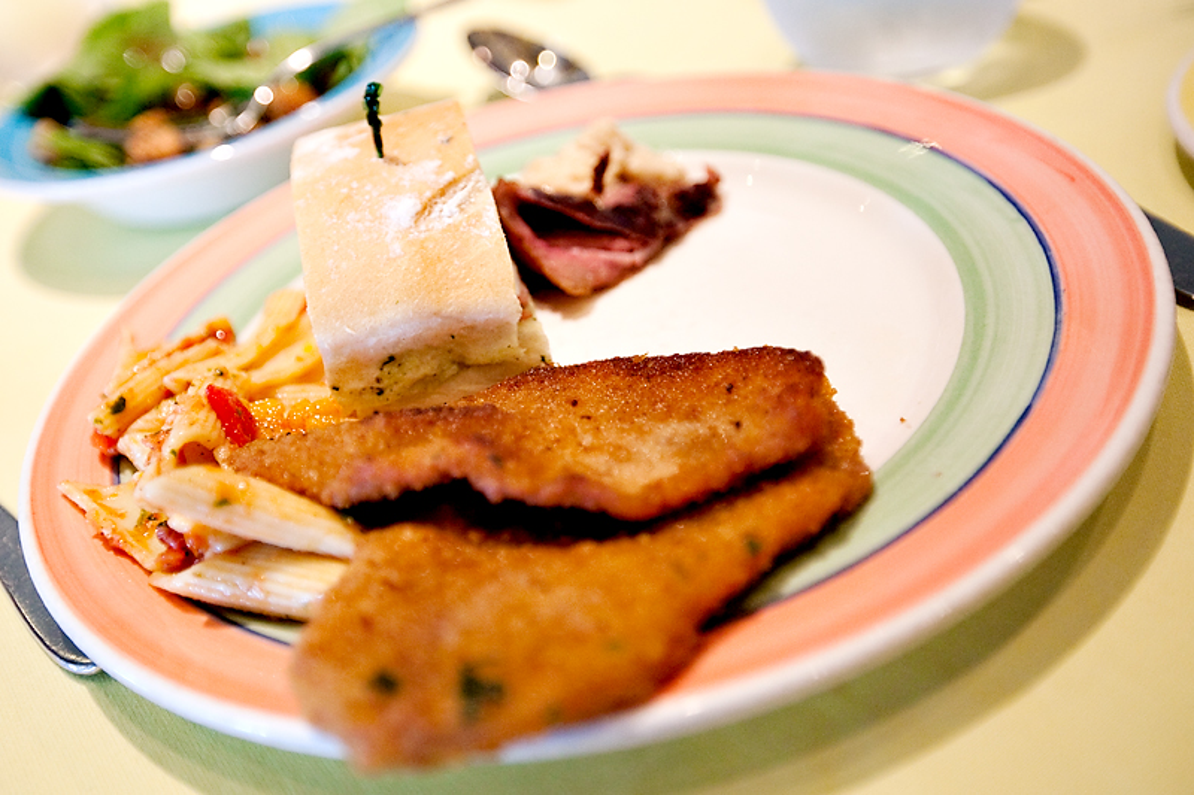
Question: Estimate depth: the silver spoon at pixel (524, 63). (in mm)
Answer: 402 mm

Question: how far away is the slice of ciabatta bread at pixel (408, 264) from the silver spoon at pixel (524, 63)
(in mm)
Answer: 183 mm

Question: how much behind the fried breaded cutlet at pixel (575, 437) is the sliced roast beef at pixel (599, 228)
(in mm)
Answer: 91 mm

